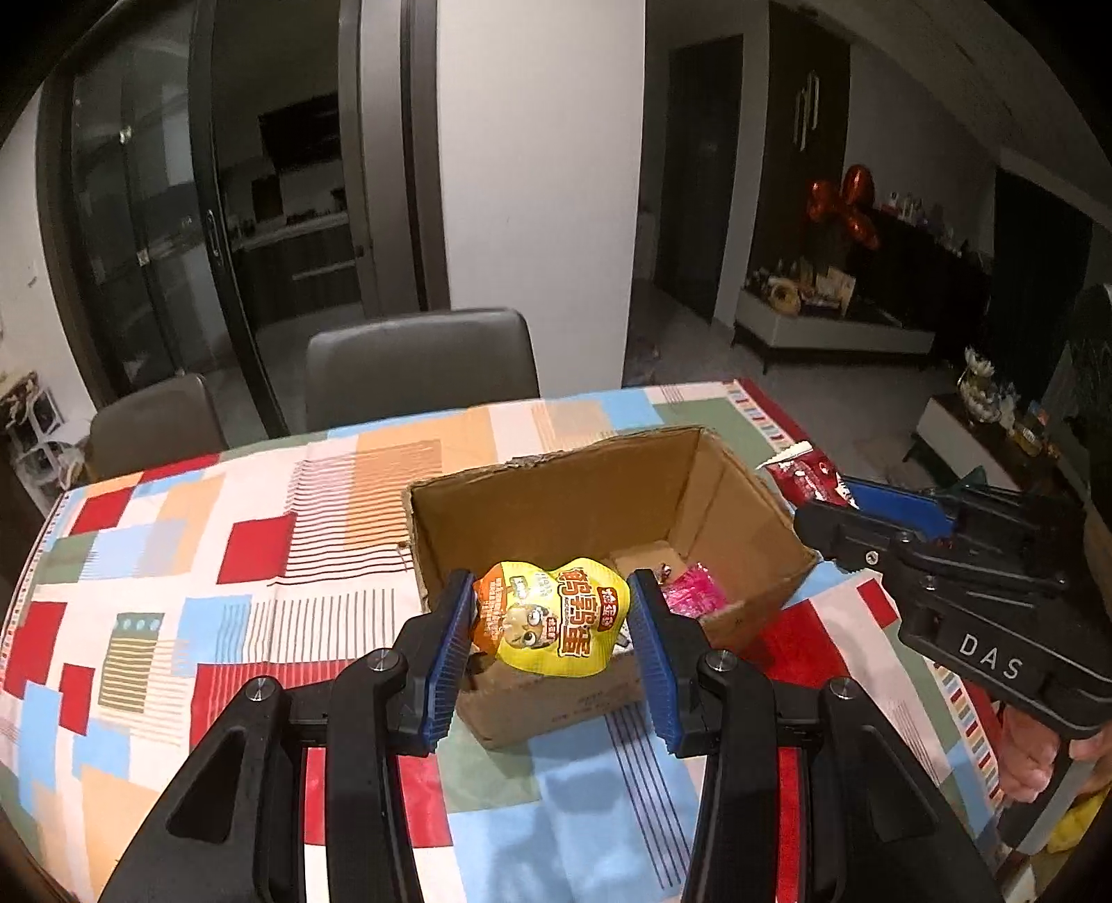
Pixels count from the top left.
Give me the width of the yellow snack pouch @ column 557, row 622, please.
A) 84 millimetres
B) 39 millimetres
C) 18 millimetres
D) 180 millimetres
B
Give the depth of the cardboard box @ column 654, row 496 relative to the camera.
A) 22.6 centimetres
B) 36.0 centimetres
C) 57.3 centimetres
B
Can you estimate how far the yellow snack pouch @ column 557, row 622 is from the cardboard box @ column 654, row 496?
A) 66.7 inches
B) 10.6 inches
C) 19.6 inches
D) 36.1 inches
B
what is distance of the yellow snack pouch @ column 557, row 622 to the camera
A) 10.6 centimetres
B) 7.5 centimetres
A
